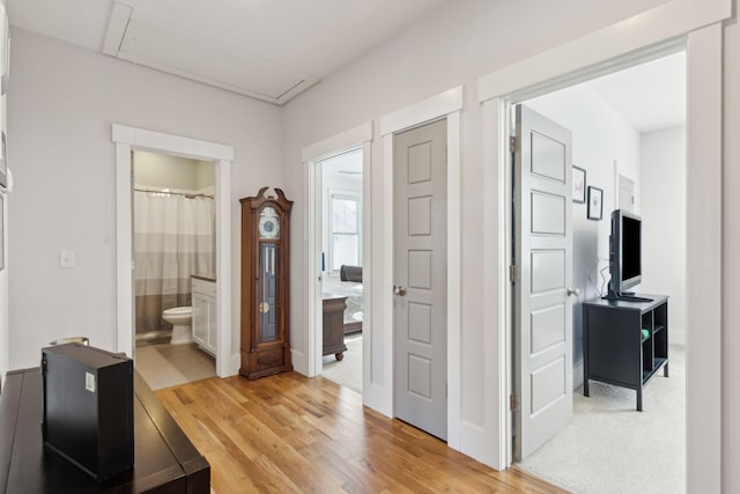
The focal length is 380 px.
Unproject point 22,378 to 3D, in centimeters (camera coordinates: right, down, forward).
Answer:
(-134, 51, 147)

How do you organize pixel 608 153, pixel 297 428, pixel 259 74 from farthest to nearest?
1. pixel 608 153
2. pixel 259 74
3. pixel 297 428

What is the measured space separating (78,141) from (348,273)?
4167mm

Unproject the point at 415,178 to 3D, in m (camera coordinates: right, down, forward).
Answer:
(0.30, -0.45, 2.53)

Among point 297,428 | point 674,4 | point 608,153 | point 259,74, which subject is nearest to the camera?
point 674,4

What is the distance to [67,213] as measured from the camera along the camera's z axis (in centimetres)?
274

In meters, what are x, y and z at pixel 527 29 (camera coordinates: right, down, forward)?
(0.80, -1.10, 1.93)

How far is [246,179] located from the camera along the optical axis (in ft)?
12.1

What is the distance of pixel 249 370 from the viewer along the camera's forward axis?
3467 mm

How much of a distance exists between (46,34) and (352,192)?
190 inches

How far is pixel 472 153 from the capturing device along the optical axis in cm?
219

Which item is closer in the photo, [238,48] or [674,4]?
[674,4]

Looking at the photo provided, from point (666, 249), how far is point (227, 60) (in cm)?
534

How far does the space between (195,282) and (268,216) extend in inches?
62.8

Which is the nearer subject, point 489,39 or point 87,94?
point 489,39

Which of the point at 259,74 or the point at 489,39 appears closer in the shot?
the point at 489,39

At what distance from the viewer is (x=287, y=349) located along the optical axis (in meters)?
3.71

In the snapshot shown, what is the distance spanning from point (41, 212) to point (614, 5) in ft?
11.7

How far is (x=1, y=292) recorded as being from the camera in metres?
2.06

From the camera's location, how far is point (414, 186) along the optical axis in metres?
2.54

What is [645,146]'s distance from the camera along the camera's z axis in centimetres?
491

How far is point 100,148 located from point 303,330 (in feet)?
7.25

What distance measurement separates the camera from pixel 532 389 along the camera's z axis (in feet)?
7.34
